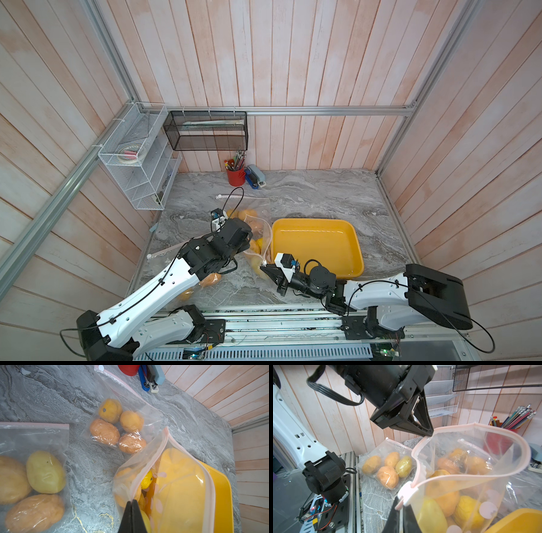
From where the fingers are now, what move reaches the white slider at (x=407, y=492)? Give all three directions. [inches] Answer in JSON. Use signs: + is right and up and forward.

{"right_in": 0.2, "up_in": 0.7, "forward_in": -0.2}

